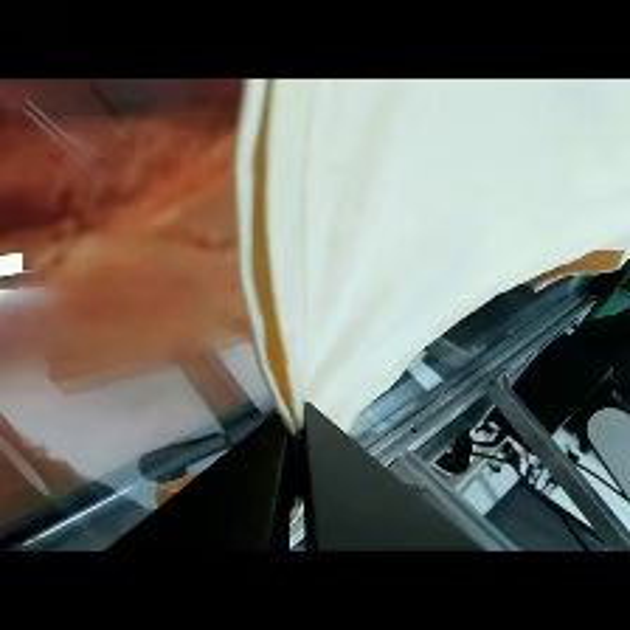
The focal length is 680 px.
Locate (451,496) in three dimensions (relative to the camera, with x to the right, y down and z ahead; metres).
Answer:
(0.120, 0.130, 0.516)

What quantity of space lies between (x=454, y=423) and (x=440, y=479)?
262 millimetres

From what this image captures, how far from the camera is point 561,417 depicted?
2.546 feet

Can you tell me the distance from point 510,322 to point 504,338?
0.018 meters

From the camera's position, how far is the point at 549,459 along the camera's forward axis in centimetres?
60.3

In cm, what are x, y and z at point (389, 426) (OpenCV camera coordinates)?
(7.7, 8.1, 54.6)

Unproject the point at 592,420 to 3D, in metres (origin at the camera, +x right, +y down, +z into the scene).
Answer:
(0.340, 0.108, 0.769)

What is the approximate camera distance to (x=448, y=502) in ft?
1.677

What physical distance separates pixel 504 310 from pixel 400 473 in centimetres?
21.2

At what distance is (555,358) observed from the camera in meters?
0.785

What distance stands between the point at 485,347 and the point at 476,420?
173 millimetres

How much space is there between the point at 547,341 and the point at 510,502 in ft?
3.688

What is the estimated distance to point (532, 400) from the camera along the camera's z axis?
2.620 feet

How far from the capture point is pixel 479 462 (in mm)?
875

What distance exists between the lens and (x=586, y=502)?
0.576m

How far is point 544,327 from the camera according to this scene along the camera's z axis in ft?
2.512

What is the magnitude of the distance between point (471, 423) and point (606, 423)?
0.484ft

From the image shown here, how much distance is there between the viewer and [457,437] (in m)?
0.794

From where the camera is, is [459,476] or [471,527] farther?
[459,476]

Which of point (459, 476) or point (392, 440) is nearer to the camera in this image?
point (392, 440)
